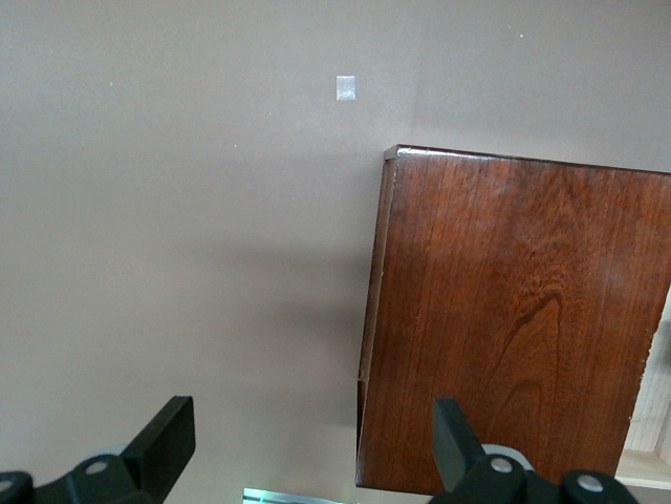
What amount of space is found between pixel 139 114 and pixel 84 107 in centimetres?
7.8

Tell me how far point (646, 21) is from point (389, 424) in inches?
22.46

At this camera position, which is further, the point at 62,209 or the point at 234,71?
the point at 62,209

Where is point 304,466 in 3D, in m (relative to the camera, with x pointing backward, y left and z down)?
(-0.661, 0.056, 0.343)

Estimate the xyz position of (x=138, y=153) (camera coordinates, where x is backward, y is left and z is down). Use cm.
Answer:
(-56.3, 27.9, -14.3)

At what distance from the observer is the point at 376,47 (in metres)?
0.52

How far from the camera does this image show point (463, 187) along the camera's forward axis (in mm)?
348

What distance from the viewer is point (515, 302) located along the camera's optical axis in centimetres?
36.8

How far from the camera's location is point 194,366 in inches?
24.81

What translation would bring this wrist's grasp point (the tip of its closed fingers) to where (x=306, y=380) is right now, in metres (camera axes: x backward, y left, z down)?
(-0.462, 0.039, 0.129)

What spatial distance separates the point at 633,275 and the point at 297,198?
394mm

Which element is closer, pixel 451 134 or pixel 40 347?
pixel 451 134

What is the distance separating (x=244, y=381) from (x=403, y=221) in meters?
0.41

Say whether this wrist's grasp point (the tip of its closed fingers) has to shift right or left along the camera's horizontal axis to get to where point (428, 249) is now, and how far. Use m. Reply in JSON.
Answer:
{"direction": "right", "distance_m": 0.090}

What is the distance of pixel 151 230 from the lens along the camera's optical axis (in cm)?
58.6

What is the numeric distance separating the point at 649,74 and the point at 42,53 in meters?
0.79

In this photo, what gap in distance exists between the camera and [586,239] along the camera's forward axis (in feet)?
1.16

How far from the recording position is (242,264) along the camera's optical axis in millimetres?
591

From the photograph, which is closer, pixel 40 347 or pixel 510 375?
pixel 510 375

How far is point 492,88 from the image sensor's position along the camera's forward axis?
1.718ft

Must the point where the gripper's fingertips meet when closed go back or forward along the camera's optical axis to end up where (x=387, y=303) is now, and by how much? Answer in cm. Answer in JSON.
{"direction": "forward", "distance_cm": 20.9}

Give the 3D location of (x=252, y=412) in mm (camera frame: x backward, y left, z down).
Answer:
(-643, 138, 246)

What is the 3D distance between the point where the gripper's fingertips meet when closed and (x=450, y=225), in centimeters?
23.7

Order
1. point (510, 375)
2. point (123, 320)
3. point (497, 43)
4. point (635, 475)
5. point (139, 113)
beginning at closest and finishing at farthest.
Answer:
point (510, 375) < point (635, 475) < point (497, 43) < point (139, 113) < point (123, 320)

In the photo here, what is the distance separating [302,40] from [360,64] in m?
0.08

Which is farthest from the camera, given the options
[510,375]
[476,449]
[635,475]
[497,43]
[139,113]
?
[139,113]

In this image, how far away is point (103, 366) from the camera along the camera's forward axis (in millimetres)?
638
